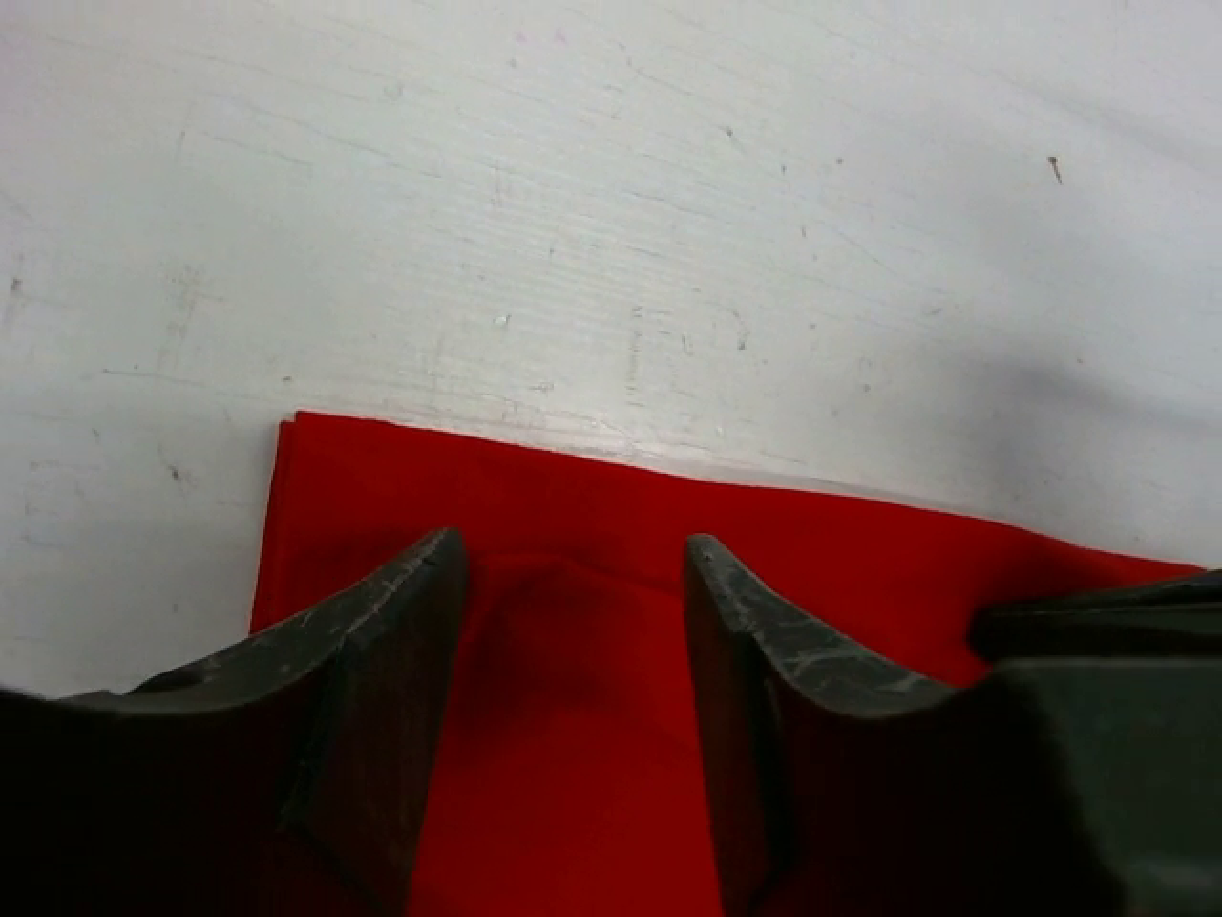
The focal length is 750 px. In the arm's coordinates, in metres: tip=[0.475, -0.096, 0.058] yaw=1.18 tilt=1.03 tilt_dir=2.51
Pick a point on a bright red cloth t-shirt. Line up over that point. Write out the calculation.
Bright red cloth t-shirt: at (860, 564)
Where the gripper would land: (522, 548)
Gap right in the picture ≈ 0.098 m
Gap up in the picture ≈ -0.005 m
Picture right, in the arm's axes = (cos(yaw), sin(yaw)) = (cos(1.18), sin(1.18)) = (0.381, 0.925)
Picture up, in the arm's axes = (-sin(yaw), cos(yaw)) = (-0.925, 0.381)
Move = gap right × picture right + gap up × picture up = 0.098 × (0.381, 0.925) + (-0.005) × (-0.925, 0.381) = (0.042, 0.089) m
Target = tip + move = (0.475, -0.096) + (0.042, 0.089) = (0.517, -0.007) m
Distance to move = √(0.042² + 0.089²) = 0.098 m
Already lined up (within 0.02 m)? 0.098 ≥ 0.02, so no
